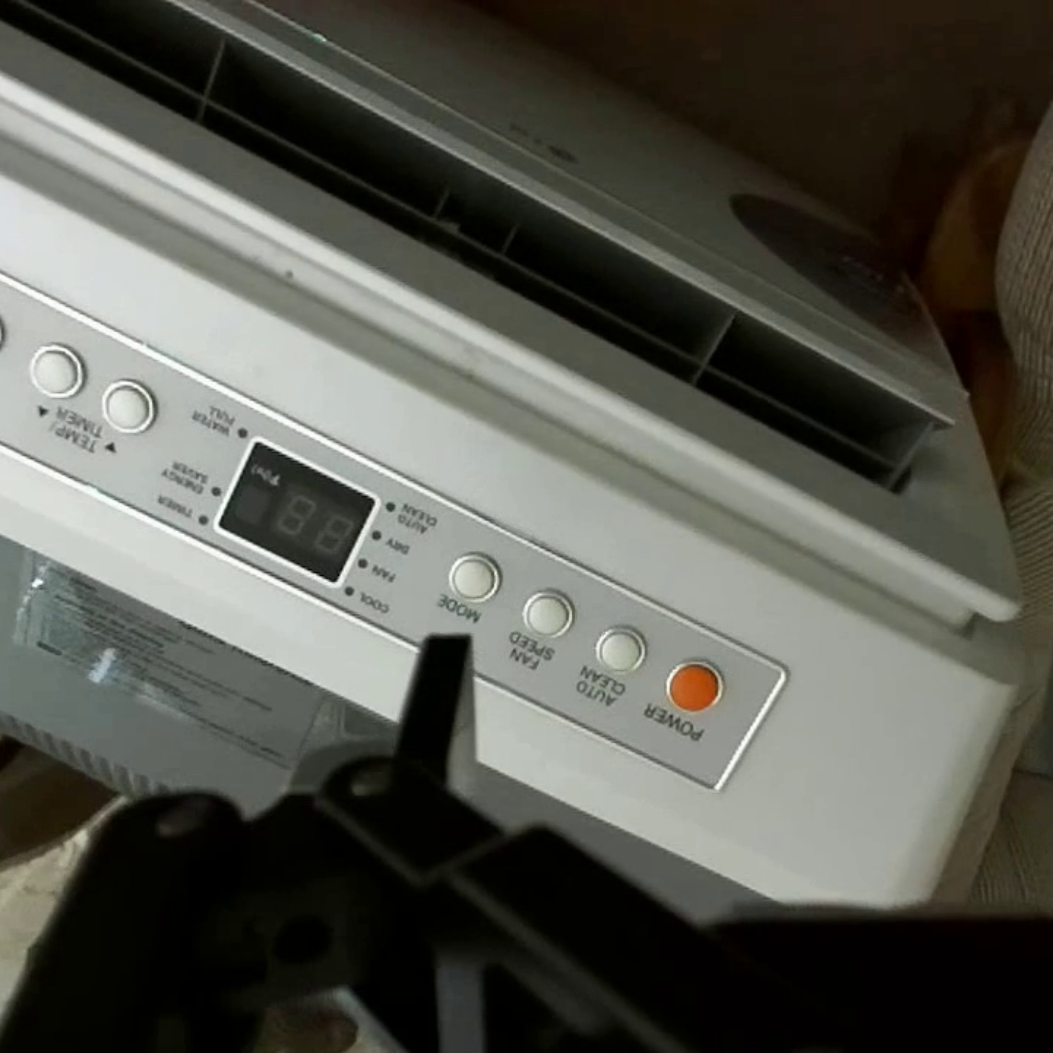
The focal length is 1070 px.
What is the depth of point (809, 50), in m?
0.870
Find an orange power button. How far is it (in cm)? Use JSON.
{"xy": [693, 689], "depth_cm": 33.7}
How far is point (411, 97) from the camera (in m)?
0.379
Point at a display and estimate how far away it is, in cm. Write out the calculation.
Location: (300, 512)
Endpoints: (237, 483), (356, 543)
Size in the image = sqrt((356 - 237)^2 + (543 - 483)^2) = 133 px
Physical size ≈ 4.0 cm
Distance = focal length * physical size / size in the image = 1070 * 4.0 / 133 = 32.2 cm
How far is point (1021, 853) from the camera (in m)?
0.736
